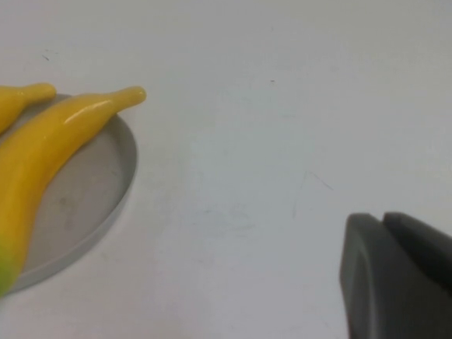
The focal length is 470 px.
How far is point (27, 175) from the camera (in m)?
0.30
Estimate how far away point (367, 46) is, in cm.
47.8
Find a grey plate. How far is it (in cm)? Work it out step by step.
Location: (102, 190)
Edge pixels: (16, 290), (132, 134)
Size in pixels = sqrt((132 - 16)^2 + (290 - 134)^2) = 194 px
Physical size: about 13.7 cm
Depth = focal length * physical size / size in pixels = 470 * 13.7 / 194 = 33.2 cm
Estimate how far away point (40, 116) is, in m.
0.34
